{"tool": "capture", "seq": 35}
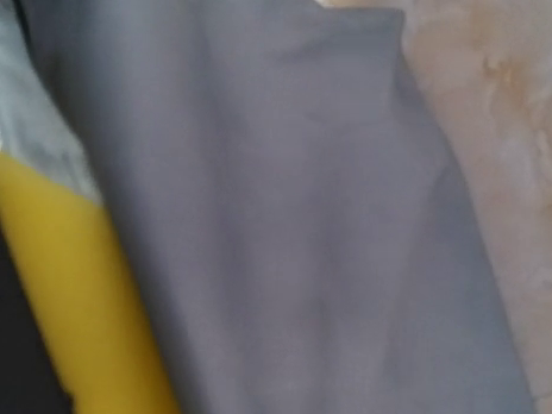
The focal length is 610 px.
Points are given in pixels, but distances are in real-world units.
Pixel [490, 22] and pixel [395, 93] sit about 3.4 cm from each other.
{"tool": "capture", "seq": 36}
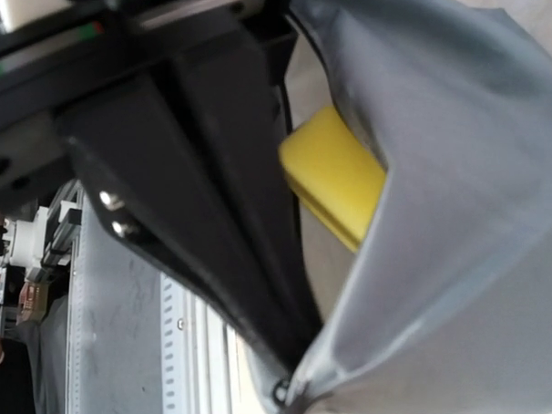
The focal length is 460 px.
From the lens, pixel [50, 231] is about 97.6 cm away.
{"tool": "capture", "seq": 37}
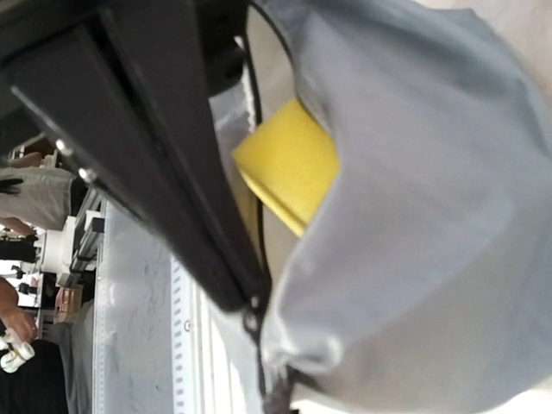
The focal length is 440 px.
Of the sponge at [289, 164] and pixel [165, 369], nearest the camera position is the sponge at [289, 164].
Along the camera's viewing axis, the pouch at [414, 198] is 10.4 cm out.
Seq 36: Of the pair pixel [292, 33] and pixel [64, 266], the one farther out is pixel [64, 266].
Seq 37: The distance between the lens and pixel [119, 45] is 9.3 cm.
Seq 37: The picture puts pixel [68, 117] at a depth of 8.9 cm.
